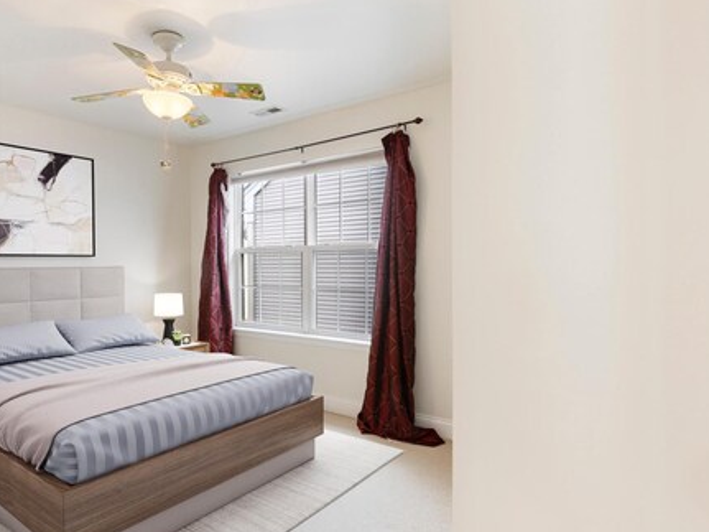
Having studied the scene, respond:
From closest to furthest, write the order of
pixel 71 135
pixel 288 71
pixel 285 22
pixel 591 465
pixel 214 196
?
pixel 591 465
pixel 285 22
pixel 288 71
pixel 71 135
pixel 214 196

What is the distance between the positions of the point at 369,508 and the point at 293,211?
2.75m

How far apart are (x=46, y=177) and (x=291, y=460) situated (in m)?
3.09

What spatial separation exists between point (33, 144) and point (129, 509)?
3.17 metres

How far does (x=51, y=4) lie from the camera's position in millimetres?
2092

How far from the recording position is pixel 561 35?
0.64 m

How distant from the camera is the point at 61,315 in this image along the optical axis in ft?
12.3

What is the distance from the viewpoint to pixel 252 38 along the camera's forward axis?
2566 mm

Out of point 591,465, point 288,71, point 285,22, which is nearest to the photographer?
point 591,465

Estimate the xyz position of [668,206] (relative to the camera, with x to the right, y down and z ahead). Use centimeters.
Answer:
(36, -7, 57)

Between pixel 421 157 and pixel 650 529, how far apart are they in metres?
3.19

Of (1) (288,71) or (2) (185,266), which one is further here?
(2) (185,266)

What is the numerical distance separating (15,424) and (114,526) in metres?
0.69

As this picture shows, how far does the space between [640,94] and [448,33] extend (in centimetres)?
234

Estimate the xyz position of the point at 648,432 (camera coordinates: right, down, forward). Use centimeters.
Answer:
(35, 20, 59)

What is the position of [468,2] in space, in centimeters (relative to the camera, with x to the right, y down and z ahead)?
(17, -40, 71)

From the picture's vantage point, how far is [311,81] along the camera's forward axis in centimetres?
326

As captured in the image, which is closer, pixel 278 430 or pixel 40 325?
pixel 278 430

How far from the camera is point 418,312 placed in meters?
3.60

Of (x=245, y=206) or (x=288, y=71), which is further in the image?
(x=245, y=206)

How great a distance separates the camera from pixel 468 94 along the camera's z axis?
71 cm

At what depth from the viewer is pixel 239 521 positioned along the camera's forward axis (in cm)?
225

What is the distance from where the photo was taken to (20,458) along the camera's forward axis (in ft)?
6.35
